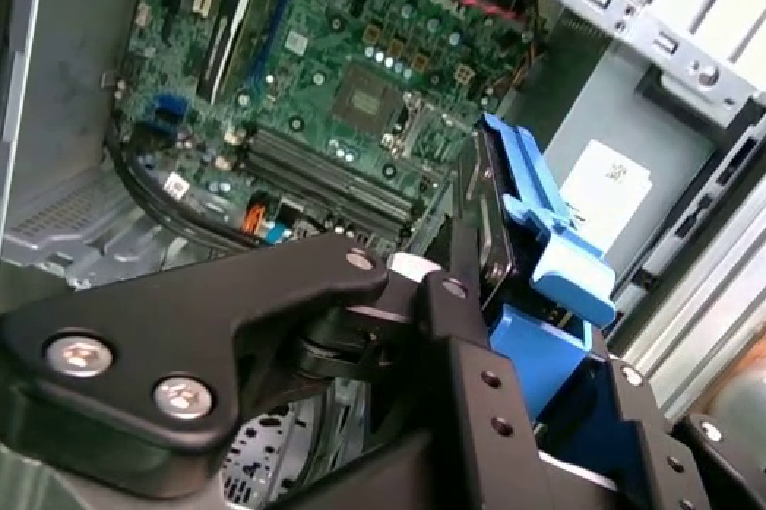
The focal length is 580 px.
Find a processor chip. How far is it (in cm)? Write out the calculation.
Location: (367, 101)
Opposite edges: (340, 88), (393, 115)
Span in the image = sqrt((393 - 340)^2 + (115 - 88)^2) = 59 px
Physical span ≈ 4.1 cm
Depth = focal length * physical span / span in the image = 580 * 4.1 / 59 = 40.3 cm
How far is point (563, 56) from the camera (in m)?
0.342
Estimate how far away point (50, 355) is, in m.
0.062
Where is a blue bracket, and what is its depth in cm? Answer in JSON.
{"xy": [572, 276], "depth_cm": 12.9}
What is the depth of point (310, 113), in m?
0.415
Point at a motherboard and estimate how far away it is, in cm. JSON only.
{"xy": [309, 104], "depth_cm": 41.2}
